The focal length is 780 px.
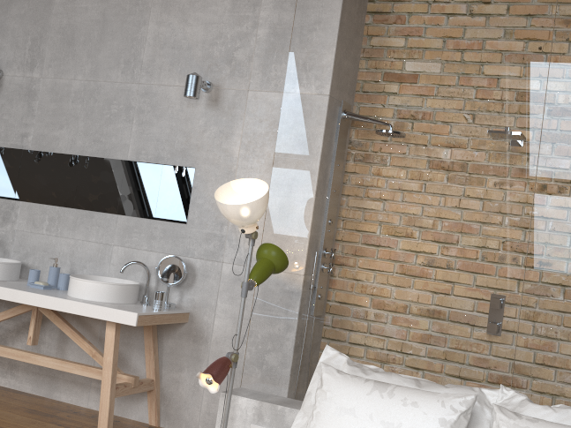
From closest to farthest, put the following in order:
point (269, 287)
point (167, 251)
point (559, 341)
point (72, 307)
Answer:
point (559, 341), point (269, 287), point (72, 307), point (167, 251)

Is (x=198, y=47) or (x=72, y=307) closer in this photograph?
(x=72, y=307)

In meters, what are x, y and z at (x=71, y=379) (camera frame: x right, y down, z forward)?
(-1.46, 1.12, 5.51)

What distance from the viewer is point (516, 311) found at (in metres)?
3.65

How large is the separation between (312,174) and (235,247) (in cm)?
109

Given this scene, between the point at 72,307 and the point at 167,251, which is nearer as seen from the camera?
the point at 72,307

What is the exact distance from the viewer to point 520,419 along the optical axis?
3151mm

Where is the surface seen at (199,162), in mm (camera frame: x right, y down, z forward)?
(-564, -340, 5229)

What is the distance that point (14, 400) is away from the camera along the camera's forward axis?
5.41 m

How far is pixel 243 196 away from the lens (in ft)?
12.7

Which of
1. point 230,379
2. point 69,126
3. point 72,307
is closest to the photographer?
point 230,379

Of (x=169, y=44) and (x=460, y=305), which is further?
(x=169, y=44)

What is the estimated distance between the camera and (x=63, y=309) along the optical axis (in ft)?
16.0

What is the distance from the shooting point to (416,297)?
387 centimetres

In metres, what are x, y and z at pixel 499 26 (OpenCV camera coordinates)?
(1.07, -0.94, 3.80)

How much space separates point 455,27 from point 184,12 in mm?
2193

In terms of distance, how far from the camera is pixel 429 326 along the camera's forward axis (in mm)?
3830

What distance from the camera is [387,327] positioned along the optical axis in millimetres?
3922

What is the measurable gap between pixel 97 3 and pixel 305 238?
2.70 metres

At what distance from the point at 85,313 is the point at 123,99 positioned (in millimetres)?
1578

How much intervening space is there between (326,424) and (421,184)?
4.20ft

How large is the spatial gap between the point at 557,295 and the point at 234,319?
215 cm

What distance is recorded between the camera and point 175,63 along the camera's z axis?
5382 mm
